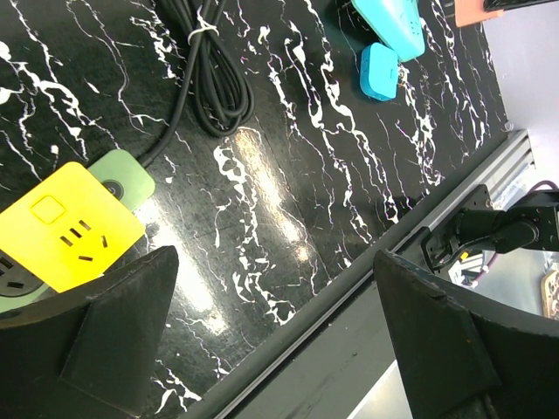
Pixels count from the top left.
**Is the yellow square socket block positioned to the left or right of the gripper in this frame? Format: JSON**
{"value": "left"}

**Could you estimate how far the yellow square socket block is from the camera? (Unit: millimetres) Format: JSON**
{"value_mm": 191}

**My fingers vs the pale green power strip at (117, 169): how far apart, left to right? (Unit: millimetres) Format: JSON Positive means right.**
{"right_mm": -124}

